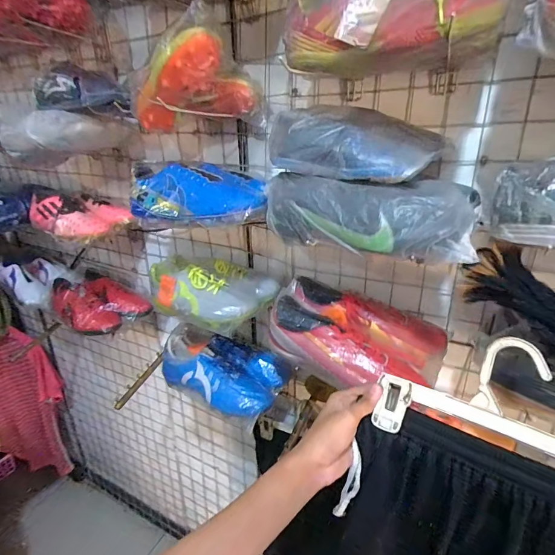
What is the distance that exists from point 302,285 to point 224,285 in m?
0.145

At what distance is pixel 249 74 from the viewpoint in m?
0.583

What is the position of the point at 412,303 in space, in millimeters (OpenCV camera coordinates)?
(243, 46, 623)

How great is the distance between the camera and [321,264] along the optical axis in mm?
682

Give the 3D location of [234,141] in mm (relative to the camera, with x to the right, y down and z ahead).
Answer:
(-86, -272, 686)

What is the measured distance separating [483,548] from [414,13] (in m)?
0.556

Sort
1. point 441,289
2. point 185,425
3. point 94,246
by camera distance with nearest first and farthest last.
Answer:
point 441,289 < point 94,246 < point 185,425

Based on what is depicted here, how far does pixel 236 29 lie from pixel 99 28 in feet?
1.075

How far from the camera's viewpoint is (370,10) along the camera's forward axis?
35.4cm

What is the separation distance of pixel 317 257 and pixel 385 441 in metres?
0.375

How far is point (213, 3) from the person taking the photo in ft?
1.901

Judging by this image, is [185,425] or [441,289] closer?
[441,289]

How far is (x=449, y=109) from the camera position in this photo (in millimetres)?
499

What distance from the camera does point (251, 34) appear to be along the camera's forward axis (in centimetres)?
58.0

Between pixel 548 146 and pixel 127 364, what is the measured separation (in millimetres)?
1219

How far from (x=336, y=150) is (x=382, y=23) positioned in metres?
0.137

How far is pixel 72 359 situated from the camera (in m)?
1.323

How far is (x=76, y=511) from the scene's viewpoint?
5.096 ft

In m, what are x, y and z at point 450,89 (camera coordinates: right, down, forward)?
(0.246, -0.267, 0.489)

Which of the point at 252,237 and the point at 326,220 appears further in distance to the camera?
the point at 252,237

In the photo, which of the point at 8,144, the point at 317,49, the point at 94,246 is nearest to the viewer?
the point at 317,49

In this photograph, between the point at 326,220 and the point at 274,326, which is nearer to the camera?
the point at 326,220

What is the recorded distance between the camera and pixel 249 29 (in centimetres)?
58.0
